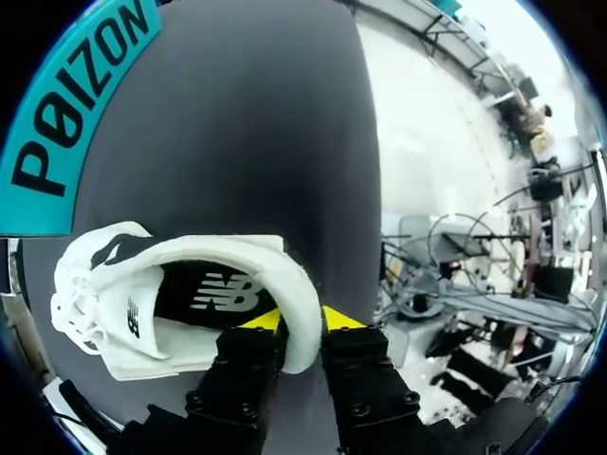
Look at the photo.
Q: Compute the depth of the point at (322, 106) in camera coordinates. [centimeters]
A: 20.3 cm.
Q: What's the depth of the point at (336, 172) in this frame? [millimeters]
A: 202 mm.
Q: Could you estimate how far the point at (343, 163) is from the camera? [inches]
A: 8.1 in.
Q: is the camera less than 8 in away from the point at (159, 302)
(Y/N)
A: Y.
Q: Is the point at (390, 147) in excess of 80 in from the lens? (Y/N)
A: N.
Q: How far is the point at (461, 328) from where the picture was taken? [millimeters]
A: 861 mm.
